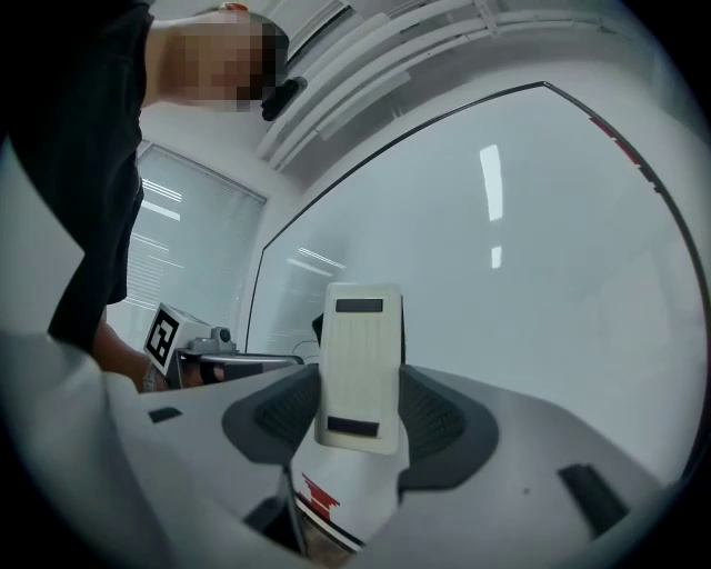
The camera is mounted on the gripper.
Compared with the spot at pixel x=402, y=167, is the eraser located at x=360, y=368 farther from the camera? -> no
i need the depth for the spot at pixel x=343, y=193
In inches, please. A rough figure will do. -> about 17 inches
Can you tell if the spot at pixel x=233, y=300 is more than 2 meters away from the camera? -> no
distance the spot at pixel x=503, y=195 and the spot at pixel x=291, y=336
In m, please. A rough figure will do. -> about 0.51 meters
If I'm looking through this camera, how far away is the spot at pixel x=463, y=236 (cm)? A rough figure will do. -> about 20 centimeters
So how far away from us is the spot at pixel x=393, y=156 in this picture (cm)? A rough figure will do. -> about 34 centimeters
